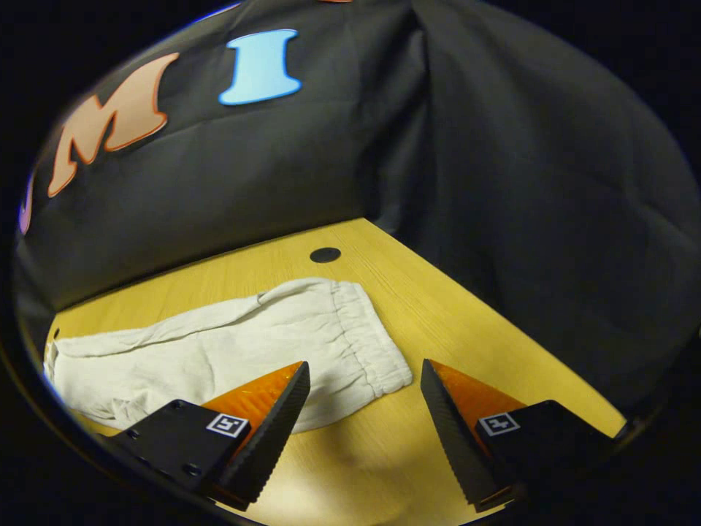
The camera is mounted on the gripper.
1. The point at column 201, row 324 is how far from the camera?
approximately 220 mm
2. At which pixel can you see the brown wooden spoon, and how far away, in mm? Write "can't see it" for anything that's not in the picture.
can't see it
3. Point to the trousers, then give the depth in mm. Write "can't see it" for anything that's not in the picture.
column 210, row 354, 189 mm
